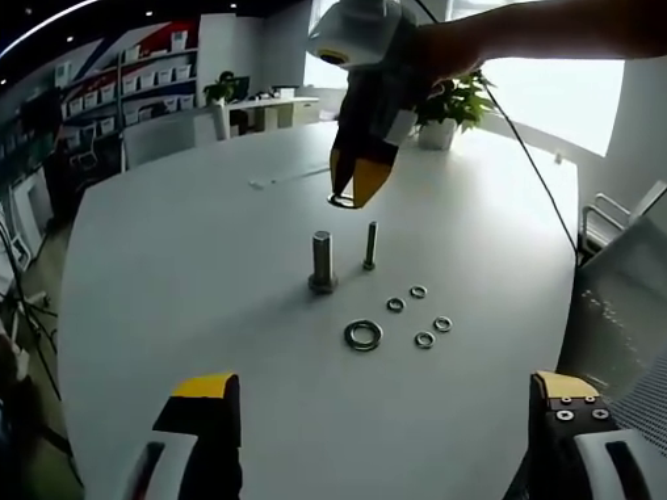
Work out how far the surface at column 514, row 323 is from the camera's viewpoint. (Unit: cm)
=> 25.4 centimeters
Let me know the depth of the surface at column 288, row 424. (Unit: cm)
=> 17.8 centimeters
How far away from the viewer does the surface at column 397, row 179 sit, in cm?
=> 62.3 centimeters
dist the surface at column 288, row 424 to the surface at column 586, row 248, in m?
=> 1.622 meters
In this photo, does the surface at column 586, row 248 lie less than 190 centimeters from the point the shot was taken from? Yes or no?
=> Yes
